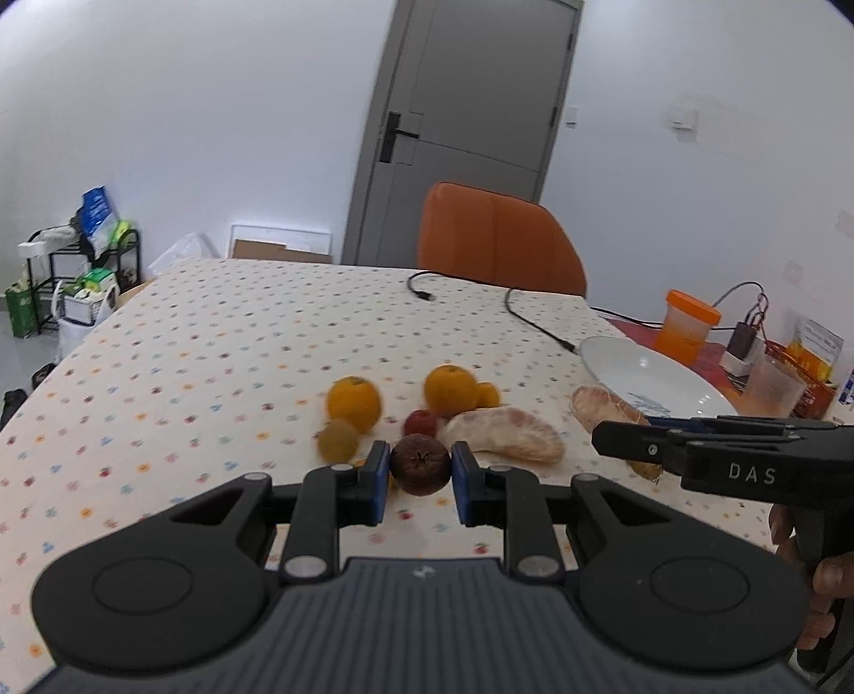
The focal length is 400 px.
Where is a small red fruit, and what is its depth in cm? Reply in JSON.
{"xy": [422, 420], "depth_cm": 26.7}
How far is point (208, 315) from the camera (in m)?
0.368
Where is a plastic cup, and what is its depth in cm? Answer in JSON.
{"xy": [760, 399], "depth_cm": 36.9}
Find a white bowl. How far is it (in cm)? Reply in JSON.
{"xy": [647, 379], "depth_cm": 43.3}
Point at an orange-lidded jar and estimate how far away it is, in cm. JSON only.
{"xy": [689, 319], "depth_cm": 52.2}
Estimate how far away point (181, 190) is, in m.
1.446
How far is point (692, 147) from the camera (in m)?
0.918
